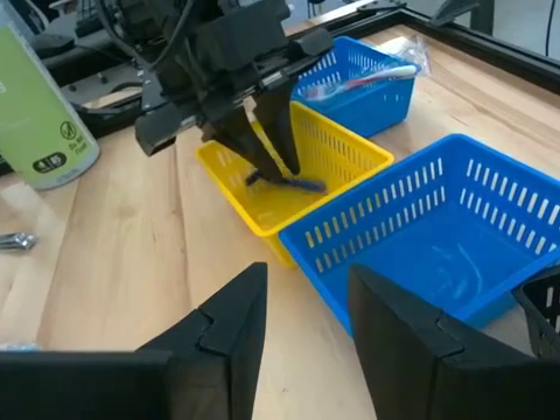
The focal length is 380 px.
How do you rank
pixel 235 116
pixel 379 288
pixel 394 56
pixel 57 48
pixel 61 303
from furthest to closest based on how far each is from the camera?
pixel 57 48, pixel 394 56, pixel 61 303, pixel 235 116, pixel 379 288

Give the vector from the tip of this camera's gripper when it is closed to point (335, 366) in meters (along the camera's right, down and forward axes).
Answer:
(0.024, 0.078, 0.123)

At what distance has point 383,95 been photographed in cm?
36.3

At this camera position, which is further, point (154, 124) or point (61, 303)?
point (61, 303)

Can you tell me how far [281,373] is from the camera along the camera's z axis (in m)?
0.237

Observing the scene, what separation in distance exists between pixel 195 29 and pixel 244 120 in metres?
0.076

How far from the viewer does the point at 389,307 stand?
0.077 m

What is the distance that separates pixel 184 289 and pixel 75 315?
10.0 cm

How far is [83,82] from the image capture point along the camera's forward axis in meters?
0.833

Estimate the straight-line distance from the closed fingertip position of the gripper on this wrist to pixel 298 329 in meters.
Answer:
0.160

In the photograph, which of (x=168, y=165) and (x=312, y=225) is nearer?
(x=312, y=225)

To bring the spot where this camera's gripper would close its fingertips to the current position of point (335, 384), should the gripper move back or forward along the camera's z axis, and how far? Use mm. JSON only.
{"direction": "forward", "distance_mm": 115}

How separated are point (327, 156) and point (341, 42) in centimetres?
19.4

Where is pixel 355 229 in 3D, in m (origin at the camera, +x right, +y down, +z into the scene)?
(0.054, 0.014, 0.275)

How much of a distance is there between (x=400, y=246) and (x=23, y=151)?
448 millimetres

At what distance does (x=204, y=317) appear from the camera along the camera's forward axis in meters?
0.070

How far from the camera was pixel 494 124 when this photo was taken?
14.16 inches

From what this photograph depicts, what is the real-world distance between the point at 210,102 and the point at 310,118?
105 millimetres

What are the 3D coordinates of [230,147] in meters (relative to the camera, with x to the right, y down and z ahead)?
(-0.043, -0.054, 0.329)

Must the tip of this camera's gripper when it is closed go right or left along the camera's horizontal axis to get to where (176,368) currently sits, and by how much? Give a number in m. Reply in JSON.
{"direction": "left", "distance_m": 0.020}

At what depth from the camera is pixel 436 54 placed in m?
0.490

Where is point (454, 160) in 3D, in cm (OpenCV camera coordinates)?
(12.9, -3.7, 27.9)

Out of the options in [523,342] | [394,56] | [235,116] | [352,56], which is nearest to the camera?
[523,342]

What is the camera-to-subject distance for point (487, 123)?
36.4 cm

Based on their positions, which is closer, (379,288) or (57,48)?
(379,288)

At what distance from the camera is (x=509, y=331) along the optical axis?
21.9 centimetres

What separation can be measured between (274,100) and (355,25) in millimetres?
371
